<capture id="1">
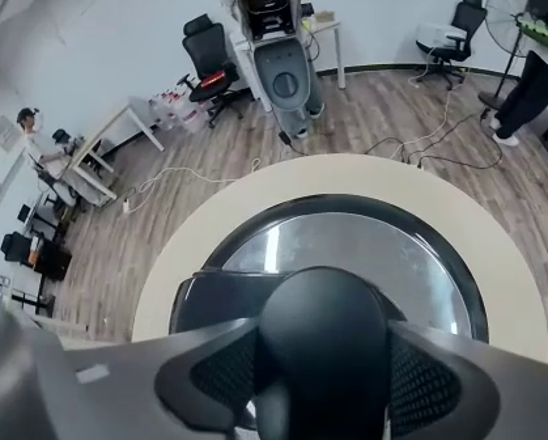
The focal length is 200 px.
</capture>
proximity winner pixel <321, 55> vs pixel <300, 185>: pixel <300, 185>
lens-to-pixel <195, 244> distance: 0.55 m
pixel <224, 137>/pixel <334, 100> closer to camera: pixel <334, 100>
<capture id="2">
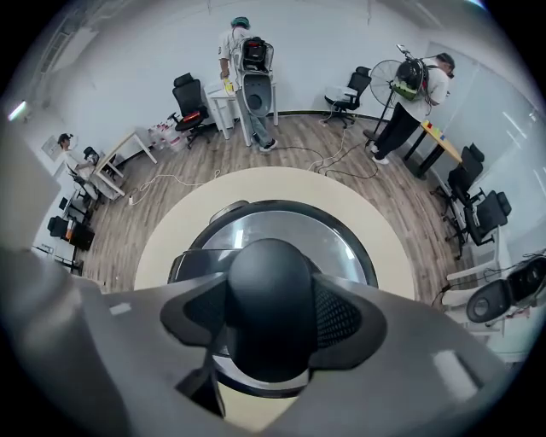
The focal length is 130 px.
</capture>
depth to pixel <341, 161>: 1.59 m
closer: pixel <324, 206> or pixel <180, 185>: pixel <324, 206>
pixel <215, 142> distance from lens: 2.02 m
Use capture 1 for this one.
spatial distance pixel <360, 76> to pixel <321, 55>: 0.58 m
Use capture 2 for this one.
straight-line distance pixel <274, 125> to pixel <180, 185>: 1.91 m
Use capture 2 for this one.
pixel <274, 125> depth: 2.12 m
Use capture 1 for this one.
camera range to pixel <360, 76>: 2.07 m
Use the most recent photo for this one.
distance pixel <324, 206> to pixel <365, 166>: 1.70 m
